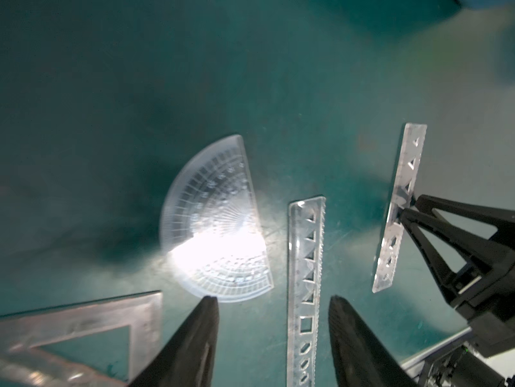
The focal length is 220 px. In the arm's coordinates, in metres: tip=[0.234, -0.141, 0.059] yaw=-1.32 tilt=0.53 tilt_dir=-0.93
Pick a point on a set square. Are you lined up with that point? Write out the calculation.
Set square: pixel (68, 322)
Spot straight below the gripper: (237, 253)
Offset right in the picture ≈ -0.084 m
Offset up in the picture ≈ -0.012 m
Picture right, in the arm's axes = (cos(yaw), sin(yaw)) = (cos(-1.32), sin(-1.32)) = (0.248, -0.969)
Picture up, in the arm's axes = (-sin(yaw), cos(yaw)) = (0.969, 0.248)
Move = offset right · picture right + offset up · picture up = -0.084 · (0.248, -0.969) + (-0.012) · (0.969, 0.248) = (-0.032, 0.078) m
New position = tip + move = (0.234, -0.141) + (-0.032, 0.078) = (0.202, -0.063) m
Distance to move = √((-0.032)² + 0.078²) = 0.084 m
Lined up (within 0.02 m)? 0.084 ≥ 0.02, so no
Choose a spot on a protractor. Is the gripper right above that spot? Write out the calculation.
Protractor: pixel (216, 221)
Spot straight below the gripper: (237, 253)
Offset right in the picture ≈ -0.011 m
Offset up in the picture ≈ 0.022 m
Picture right, in the arm's axes = (cos(yaw), sin(yaw)) = (cos(-1.32), sin(-1.32)) = (0.248, -0.969)
Picture up, in the arm's axes = (-sin(yaw), cos(yaw)) = (0.969, 0.248)
Move = offset right · picture right + offset up · picture up = -0.011 · (0.248, -0.969) + 0.022 · (0.969, 0.248) = (0.019, 0.016) m
New position = tip + move = (0.234, -0.141) + (0.019, 0.016) = (0.253, -0.125) m
Distance to move = √(0.019² + 0.016²) = 0.025 m
Lined up (within 0.02 m)? 0.025 ≥ 0.02, so no
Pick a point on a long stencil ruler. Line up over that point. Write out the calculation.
Long stencil ruler: pixel (306, 267)
Spot straight below the gripper: (237, 253)
Offset right in the picture ≈ 0.055 m
Offset up in the picture ≈ -0.027 m
Picture right, in the arm's axes = (cos(yaw), sin(yaw)) = (cos(-1.32), sin(-1.32)) = (0.248, -0.969)
Picture up, in the arm's axes = (-sin(yaw), cos(yaw)) = (0.969, 0.248)
Move = offset right · picture right + offset up · picture up = 0.055 · (0.248, -0.969) + (-0.027) · (0.969, 0.248) = (-0.013, -0.060) m
New position = tip + move = (0.234, -0.141) + (-0.013, -0.060) = (0.221, -0.201) m
Distance to move = √((-0.013)² + (-0.060)²) = 0.061 m
Lined up before the move (within 0.02 m)? 0.061 ≥ 0.02, so no
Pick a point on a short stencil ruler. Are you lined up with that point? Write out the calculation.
Short stencil ruler: pixel (407, 168)
Spot straight below the gripper: (237, 253)
Offset right in the picture ≈ 0.165 m
Offset up in the picture ≈ 0.035 m
Picture right, in the arm's axes = (cos(yaw), sin(yaw)) = (cos(-1.32), sin(-1.32)) = (0.248, -0.969)
Picture up, in the arm's axes = (-sin(yaw), cos(yaw)) = (0.969, 0.248)
Move = offset right · picture right + offset up · picture up = 0.165 · (0.248, -0.969) + 0.035 · (0.969, 0.248) = (0.075, -0.151) m
New position = tip + move = (0.234, -0.141) + (0.075, -0.151) = (0.309, -0.292) m
Distance to move = √(0.075² + (-0.151)²) = 0.169 m
Lined up (within 0.02 m)? 0.169 ≥ 0.02, so no
